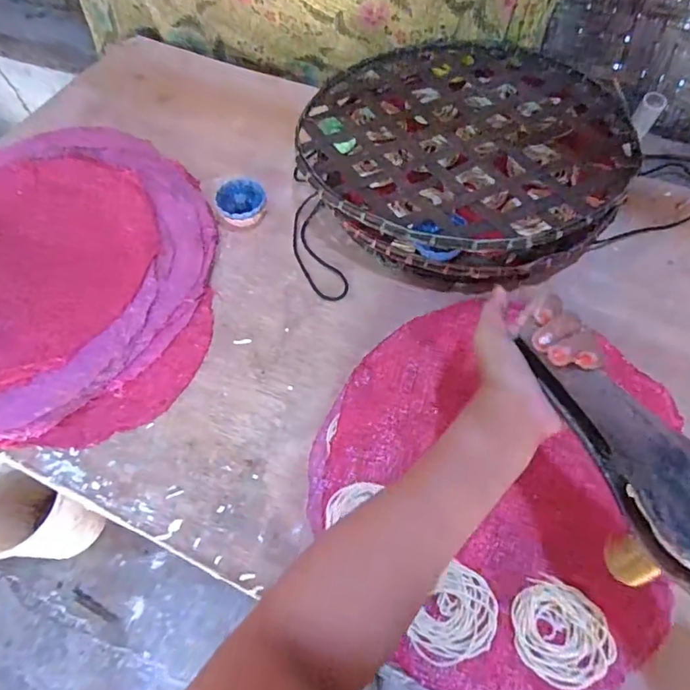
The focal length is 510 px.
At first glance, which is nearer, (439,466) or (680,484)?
(680,484)

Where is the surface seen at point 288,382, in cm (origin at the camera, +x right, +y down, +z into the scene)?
(-6.0, 3.8, 54.7)

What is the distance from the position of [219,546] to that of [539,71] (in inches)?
28.25

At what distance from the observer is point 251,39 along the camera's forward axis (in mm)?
869

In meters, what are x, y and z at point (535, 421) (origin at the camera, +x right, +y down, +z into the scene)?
(0.138, 0.054, 0.372)

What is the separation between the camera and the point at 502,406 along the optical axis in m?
0.371

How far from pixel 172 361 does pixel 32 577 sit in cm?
115.4

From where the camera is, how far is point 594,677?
0.406m

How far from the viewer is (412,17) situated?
0.700m

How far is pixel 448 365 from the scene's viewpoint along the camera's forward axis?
52.8cm

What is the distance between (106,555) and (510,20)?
147.8cm

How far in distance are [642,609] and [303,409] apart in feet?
1.108

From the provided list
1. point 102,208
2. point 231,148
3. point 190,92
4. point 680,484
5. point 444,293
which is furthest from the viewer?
point 190,92

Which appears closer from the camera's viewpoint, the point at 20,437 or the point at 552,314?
the point at 552,314

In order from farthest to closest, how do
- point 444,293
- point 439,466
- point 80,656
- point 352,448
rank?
point 80,656 → point 444,293 → point 352,448 → point 439,466

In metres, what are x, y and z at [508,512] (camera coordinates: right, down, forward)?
(0.144, 0.146, 0.458)

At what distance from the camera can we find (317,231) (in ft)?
2.102

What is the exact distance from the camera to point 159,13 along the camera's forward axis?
0.850 m

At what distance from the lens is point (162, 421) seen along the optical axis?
0.531 metres

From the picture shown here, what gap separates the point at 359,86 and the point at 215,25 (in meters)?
0.371

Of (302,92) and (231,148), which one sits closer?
(231,148)

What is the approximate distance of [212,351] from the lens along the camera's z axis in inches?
22.31

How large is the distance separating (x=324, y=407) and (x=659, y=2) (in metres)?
0.705
